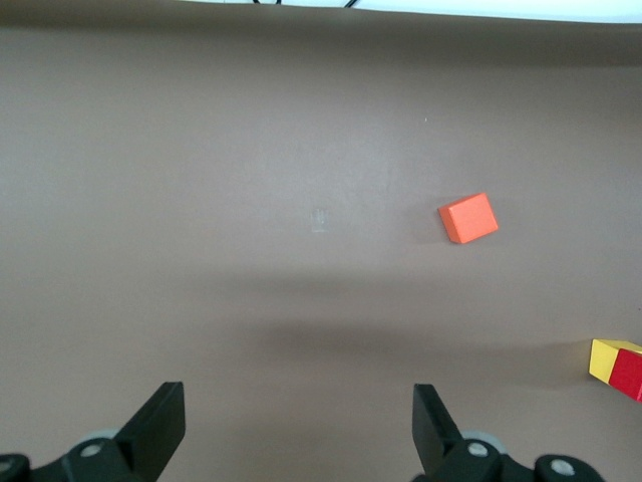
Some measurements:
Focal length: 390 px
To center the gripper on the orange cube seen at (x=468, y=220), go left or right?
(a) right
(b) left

a

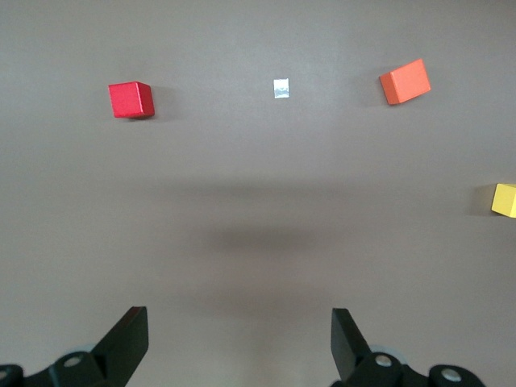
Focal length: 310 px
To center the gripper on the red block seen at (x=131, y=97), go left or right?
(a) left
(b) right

a

